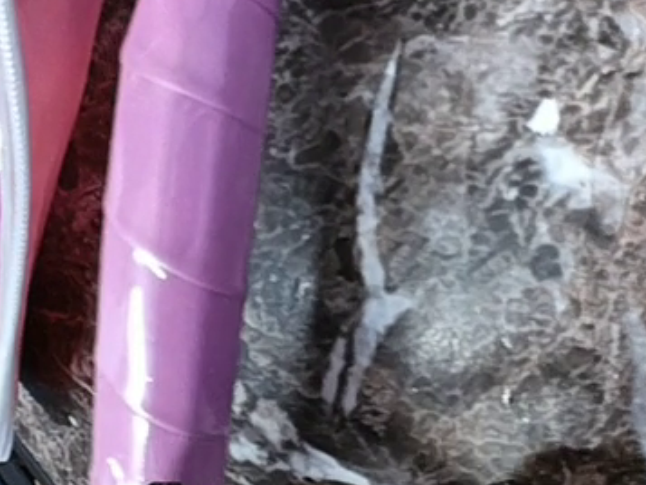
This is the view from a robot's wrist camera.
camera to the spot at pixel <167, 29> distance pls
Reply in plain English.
89 mm or so.
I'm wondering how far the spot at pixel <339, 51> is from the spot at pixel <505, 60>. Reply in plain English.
The distance is about 35 mm.
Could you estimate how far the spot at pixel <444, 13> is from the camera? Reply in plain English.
Roughly 101 mm from the viewpoint.
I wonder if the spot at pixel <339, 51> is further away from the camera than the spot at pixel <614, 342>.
yes
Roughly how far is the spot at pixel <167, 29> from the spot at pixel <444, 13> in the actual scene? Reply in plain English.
About 47 mm apart.
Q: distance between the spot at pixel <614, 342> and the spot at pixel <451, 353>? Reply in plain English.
Close to 29 mm.
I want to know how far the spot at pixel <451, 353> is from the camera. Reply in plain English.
Around 106 mm.
